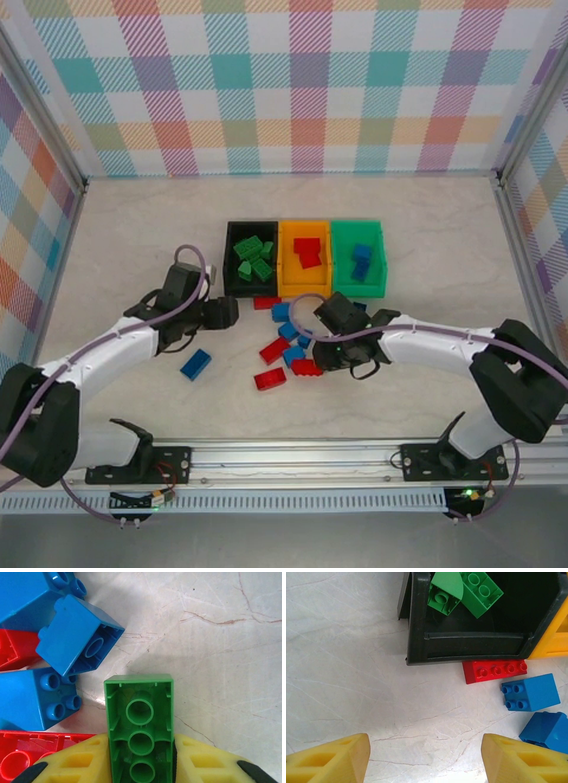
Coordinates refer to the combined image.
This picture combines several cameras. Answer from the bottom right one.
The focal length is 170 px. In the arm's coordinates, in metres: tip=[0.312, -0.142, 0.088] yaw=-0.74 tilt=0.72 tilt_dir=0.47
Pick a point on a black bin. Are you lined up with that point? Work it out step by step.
Black bin: pixel (471, 656)
Going straight down, the gripper lands at: (403, 731)
Error right in the picture ≈ 0.051 m
Error up in the picture ≈ 0.064 m
Picture right, in the arm's axes = (cos(yaw), sin(yaw)) = (cos(-0.74), sin(-0.74)) = (0.738, -0.674)
Picture up, in the arm's axes = (-sin(yaw), cos(yaw)) = (0.674, 0.738)
Move = error right × picture right + error up × picture up = 0.051 × (0.738, -0.674) + 0.064 × (0.674, 0.738) = (0.081, 0.013) m
Target = tip + move = (0.312, -0.142) + (0.081, 0.013) = (0.393, -0.129) m
Length of the move = √(0.081² + 0.013²) = 0.082 m
Lined up (within 0.02 m)? 0.082 ≥ 0.02, so no
